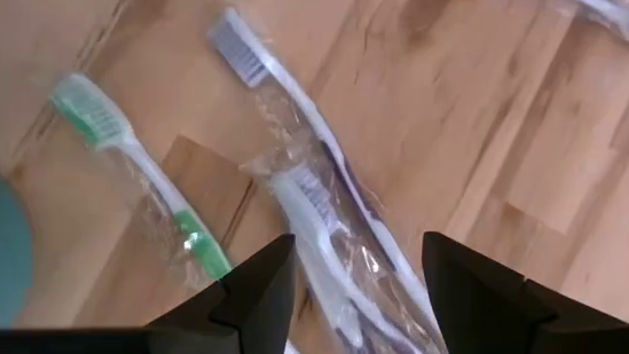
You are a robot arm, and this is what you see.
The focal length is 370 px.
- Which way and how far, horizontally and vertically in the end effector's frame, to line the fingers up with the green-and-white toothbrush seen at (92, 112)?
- left: 0.105 metres, up: 0.030 metres
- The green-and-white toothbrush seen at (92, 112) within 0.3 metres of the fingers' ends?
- yes
